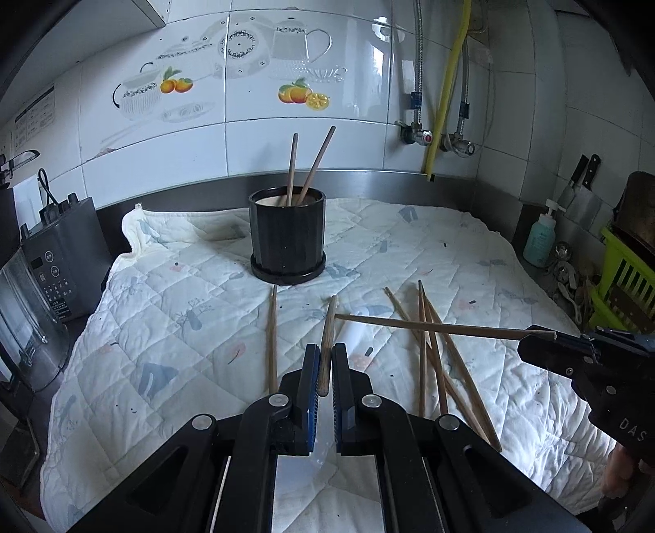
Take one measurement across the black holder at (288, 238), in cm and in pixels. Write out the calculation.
True span ≈ 9.6 cm
Edges: (251, 235), (323, 235)
Apparent span = 323 − 251 = 72 px
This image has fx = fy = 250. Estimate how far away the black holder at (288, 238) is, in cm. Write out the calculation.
Distance = focal length × true span ÷ apparent span = 250 × 9.6 ÷ 72 = 33.3 cm
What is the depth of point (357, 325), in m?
0.274
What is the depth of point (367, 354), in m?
0.245
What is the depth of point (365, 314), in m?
0.285
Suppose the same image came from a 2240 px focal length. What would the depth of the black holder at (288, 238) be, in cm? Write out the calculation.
Distance = focal length × true span ÷ apparent span = 2240 × 9.6 ÷ 72 = 298.7 cm
